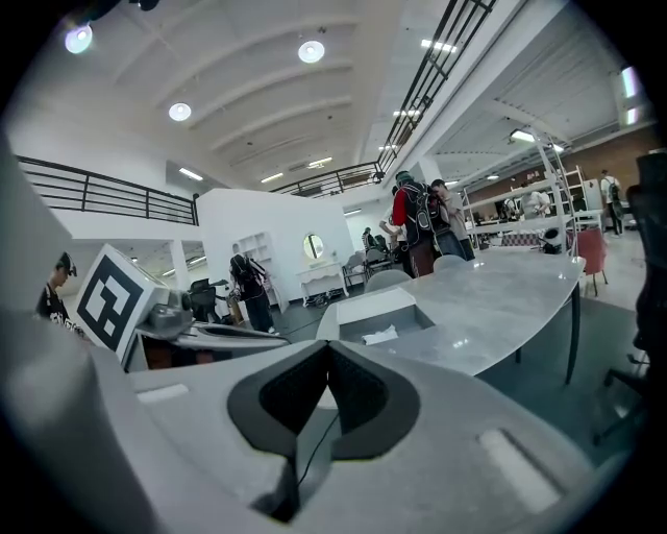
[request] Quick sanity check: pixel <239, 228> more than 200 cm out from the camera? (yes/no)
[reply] Yes.
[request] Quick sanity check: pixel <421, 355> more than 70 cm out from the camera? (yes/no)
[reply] No.
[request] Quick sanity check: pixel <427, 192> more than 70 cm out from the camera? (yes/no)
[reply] Yes.
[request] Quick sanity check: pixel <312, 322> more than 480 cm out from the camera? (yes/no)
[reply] No.
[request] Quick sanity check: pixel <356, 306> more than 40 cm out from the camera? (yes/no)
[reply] Yes.
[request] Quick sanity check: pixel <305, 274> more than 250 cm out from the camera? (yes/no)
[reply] Yes.
